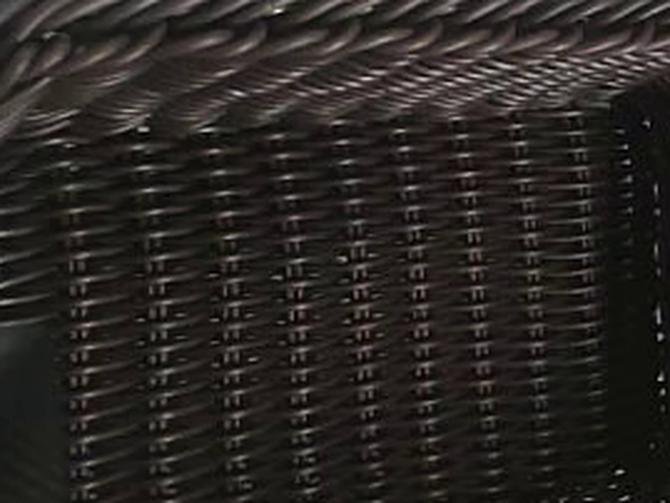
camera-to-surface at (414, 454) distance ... 0.37 m
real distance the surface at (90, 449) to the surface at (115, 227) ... 0.05 m
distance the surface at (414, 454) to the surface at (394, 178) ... 0.08 m
